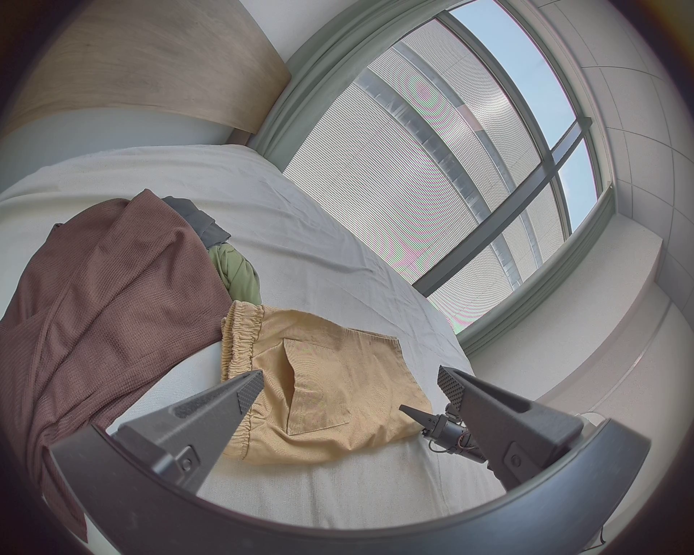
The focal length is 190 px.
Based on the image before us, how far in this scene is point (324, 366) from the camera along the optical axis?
266mm

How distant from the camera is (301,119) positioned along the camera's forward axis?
31.05 inches

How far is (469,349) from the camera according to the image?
163.6 centimetres

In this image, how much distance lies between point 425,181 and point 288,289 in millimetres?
1170

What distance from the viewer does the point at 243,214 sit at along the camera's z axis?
1.403ft

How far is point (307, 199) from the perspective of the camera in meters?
0.947

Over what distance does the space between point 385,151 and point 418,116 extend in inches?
12.73

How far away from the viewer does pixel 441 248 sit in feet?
4.496

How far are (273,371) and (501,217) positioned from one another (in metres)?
1.659

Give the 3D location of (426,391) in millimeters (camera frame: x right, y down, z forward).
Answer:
(236, 338, 481)

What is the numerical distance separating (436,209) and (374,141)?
622 millimetres

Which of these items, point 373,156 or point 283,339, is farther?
point 373,156

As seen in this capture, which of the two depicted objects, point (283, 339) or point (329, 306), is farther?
point (329, 306)

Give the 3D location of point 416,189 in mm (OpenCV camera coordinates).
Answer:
(459, -586, 1128)

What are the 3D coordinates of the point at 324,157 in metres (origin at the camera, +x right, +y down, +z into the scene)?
(-0.137, -0.733, 1.010)

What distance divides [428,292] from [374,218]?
737 mm

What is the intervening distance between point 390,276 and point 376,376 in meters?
0.754

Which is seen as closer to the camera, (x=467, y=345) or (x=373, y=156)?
(x=373, y=156)

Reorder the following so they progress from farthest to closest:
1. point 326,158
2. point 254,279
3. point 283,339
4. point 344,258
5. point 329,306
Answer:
point 326,158 → point 344,258 → point 329,306 → point 254,279 → point 283,339

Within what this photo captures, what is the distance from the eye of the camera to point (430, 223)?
4.122ft

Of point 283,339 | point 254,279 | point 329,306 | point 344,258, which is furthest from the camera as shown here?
point 344,258

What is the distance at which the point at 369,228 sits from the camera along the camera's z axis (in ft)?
4.120

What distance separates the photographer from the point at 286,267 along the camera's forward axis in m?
0.426
